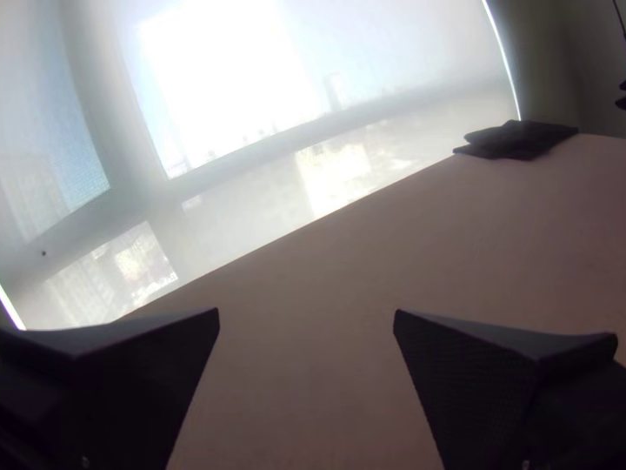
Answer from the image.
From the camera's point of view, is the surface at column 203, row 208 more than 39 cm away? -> yes
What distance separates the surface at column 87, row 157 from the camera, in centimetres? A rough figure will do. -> 52
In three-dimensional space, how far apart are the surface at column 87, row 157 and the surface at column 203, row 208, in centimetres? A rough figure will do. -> 31
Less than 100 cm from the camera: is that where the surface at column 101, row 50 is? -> yes
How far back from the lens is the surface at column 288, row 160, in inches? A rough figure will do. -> 27
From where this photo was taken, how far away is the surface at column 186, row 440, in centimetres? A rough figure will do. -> 19
